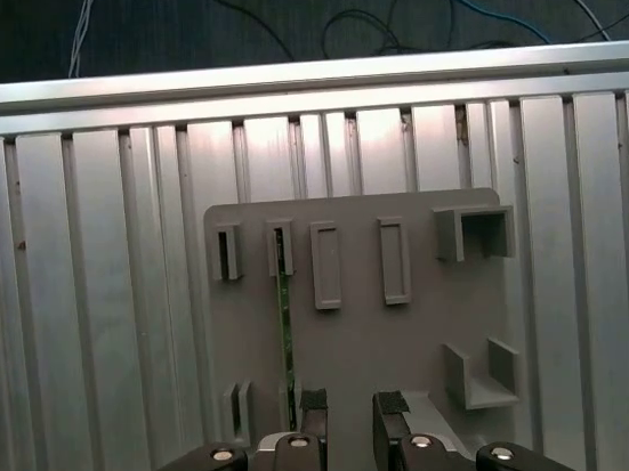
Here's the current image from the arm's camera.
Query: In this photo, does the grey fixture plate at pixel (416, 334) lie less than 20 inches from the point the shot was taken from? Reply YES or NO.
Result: YES
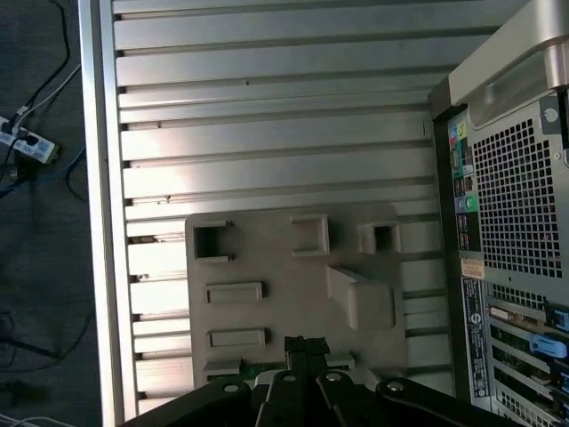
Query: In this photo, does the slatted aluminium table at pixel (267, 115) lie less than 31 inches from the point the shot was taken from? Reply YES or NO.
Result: YES
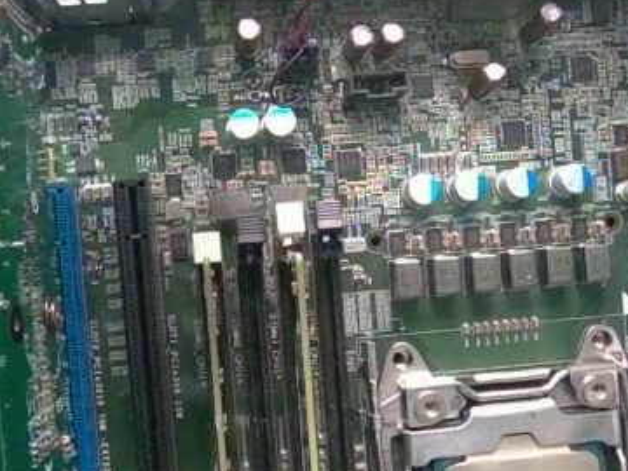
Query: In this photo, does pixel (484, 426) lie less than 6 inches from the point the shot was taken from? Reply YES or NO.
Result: NO
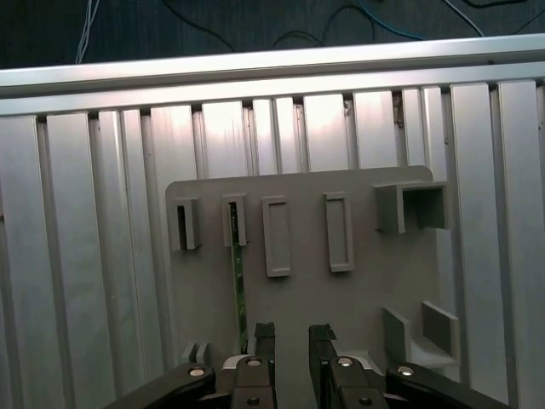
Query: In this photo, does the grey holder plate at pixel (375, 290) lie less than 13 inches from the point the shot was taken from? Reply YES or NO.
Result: YES
